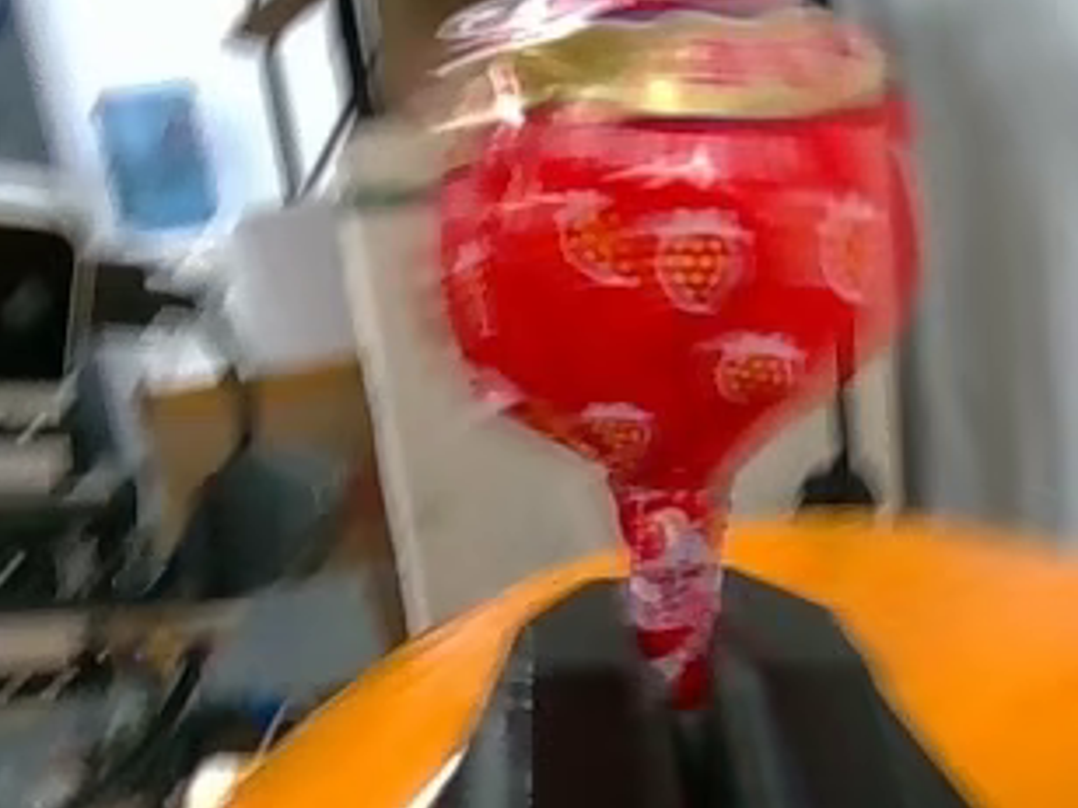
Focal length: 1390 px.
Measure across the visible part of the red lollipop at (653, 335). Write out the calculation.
Physical size: about 2.9 cm
Opposite edges: (449, 335), (894, 335)
Apparent size = 894 - 449 = 445 px
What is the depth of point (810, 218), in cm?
8.2
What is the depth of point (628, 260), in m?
0.082
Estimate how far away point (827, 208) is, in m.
0.083
